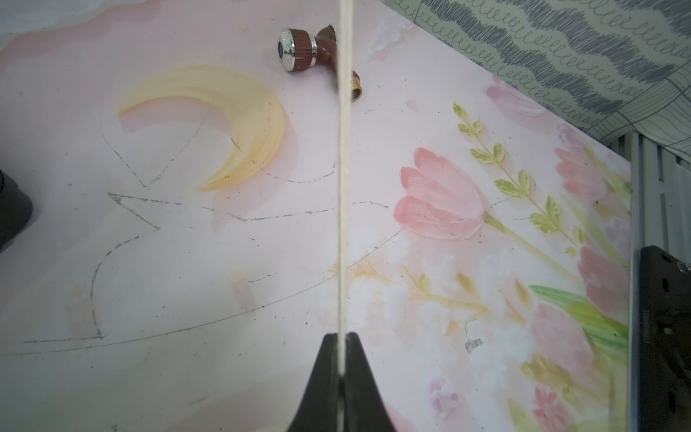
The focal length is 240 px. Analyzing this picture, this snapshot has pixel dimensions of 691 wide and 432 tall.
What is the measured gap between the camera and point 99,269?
173mm

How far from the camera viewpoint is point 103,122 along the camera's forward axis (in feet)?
0.716

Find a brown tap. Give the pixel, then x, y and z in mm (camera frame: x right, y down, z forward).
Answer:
(317, 48), at (-27, -175, 279)

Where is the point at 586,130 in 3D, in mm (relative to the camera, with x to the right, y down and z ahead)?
(429, -131, 422)

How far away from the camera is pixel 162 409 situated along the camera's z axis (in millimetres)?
149

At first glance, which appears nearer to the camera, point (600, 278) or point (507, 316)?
point (507, 316)

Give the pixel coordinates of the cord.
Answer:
(344, 187)

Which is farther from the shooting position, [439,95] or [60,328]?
[439,95]

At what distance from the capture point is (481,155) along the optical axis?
0.296 meters

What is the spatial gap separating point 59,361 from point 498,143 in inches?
17.42

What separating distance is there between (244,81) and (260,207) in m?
0.148

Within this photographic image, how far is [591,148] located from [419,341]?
380 millimetres

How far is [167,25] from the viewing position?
283 mm

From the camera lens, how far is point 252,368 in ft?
0.546

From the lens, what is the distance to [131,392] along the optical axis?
150mm

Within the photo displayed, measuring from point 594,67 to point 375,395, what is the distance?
1.771ft

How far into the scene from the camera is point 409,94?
1.035ft

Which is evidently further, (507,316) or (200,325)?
(507,316)

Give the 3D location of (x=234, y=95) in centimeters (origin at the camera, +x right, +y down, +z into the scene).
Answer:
(-11.4, -11.5, 26.0)
